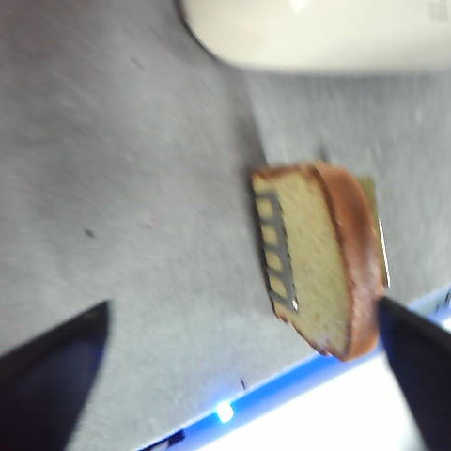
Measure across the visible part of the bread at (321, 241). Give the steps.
True span: about 10.9 cm
Opposite edges: (310, 163), (338, 358)
Span in pixels = sqrt((338 - 310)^2 + (358 - 163)^2) = 197 px
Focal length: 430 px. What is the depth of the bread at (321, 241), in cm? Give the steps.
Distance = focal length * true span / span in pixels = 430 * 10.9 / 197 = 23.8 cm
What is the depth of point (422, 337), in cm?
10.4
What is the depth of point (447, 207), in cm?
38.8
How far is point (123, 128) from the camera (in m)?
0.29
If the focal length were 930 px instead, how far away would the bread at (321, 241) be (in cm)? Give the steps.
Distance = focal length * true span / span in pixels = 930 * 10.9 / 197 = 51.5 cm
